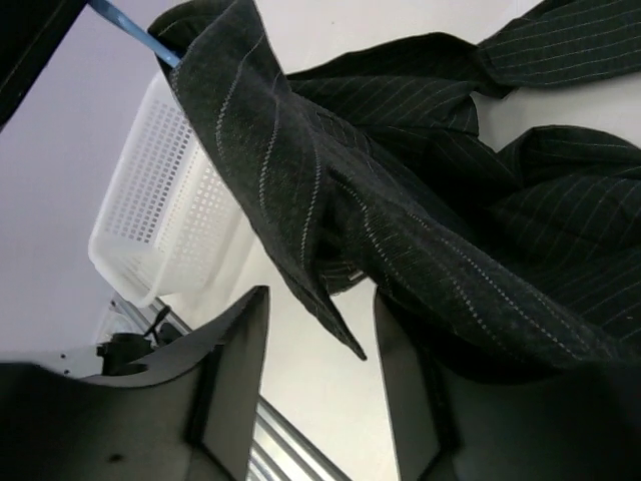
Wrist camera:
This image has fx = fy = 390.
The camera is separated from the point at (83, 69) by 24.9 inches.
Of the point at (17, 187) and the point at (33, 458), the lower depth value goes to the point at (33, 458).
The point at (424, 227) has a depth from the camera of 3.9 inches.
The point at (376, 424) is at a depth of 3.8 inches.
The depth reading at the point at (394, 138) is 12.4 inches.
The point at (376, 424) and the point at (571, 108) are 14.7 inches apart.
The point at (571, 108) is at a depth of 13.9 inches.
